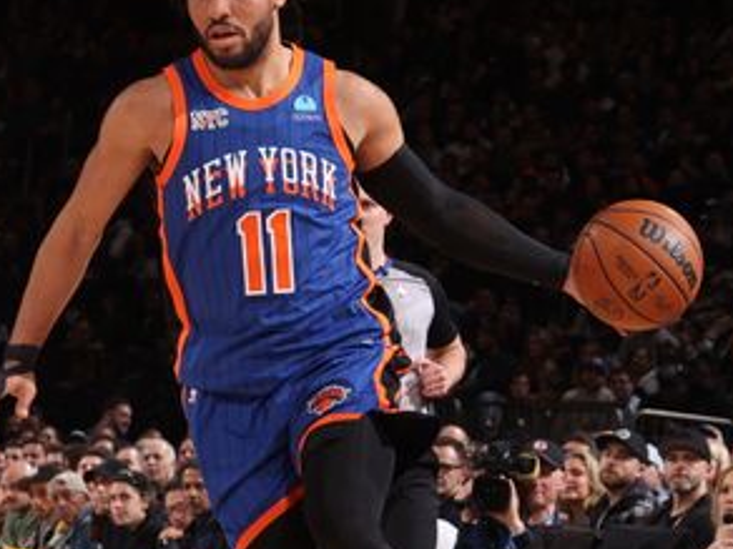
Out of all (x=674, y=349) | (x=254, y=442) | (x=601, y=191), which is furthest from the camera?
(x=601, y=191)

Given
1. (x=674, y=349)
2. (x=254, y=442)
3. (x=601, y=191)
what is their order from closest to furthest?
(x=254, y=442) < (x=674, y=349) < (x=601, y=191)

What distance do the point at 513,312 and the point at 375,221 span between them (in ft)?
40.5

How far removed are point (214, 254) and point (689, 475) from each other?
448cm

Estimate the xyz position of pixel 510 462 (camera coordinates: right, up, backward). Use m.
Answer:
(0.61, -0.79, -9.96)

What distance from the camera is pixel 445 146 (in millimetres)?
22961

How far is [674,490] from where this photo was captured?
9253 millimetres

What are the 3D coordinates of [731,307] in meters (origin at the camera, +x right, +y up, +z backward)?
(2.71, -0.24, -17.62)

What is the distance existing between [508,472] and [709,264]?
909cm

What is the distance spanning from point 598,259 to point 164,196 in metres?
0.96

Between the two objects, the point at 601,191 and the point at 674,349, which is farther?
the point at 601,191

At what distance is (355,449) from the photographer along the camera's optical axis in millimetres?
4874

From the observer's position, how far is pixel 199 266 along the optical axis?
16.6 feet

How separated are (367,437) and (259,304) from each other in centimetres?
37

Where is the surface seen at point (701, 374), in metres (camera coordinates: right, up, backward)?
(2.18, -0.66, -15.45)

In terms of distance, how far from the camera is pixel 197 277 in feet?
16.7

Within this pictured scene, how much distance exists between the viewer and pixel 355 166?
17.2ft

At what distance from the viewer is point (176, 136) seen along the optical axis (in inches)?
202

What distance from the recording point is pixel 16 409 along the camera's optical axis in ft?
17.3

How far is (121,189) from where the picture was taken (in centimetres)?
515

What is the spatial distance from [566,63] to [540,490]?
13.6 meters
